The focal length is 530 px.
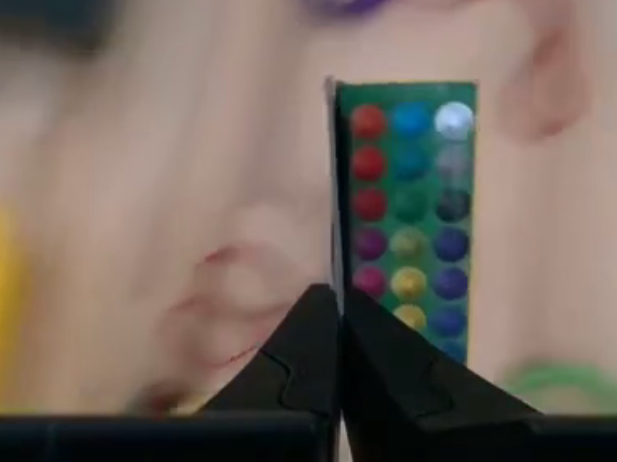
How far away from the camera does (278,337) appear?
8.1 cm

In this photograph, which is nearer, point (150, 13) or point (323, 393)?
point (323, 393)

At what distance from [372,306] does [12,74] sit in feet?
0.76

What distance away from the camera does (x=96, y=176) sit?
0.792ft

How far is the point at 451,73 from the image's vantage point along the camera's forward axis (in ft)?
0.87

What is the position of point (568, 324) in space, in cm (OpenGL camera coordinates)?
(12.0, -4.3, -25.0)

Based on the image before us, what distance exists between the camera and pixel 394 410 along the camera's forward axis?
0.213ft

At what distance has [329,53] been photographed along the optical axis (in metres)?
0.26

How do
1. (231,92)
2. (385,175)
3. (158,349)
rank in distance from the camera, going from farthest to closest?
(231,92) > (158,349) > (385,175)

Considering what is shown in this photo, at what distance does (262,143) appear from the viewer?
251mm

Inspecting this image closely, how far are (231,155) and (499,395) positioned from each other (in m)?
0.20

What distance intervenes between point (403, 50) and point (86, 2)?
0.516ft

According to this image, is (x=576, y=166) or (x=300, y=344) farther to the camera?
(x=576, y=166)

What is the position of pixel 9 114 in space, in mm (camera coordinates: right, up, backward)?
(-141, 55, -242)

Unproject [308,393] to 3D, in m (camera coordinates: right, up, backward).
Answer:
(0.000, -0.020, -0.065)

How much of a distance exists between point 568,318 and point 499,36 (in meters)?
0.14

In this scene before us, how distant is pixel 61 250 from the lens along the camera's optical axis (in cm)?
23.5

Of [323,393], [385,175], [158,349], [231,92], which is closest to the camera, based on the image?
[323,393]

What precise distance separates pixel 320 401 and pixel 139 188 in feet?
0.66

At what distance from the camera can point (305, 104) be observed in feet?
0.84

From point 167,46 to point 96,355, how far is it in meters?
0.15

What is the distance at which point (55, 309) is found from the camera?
231 millimetres

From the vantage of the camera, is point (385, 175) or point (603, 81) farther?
point (603, 81)
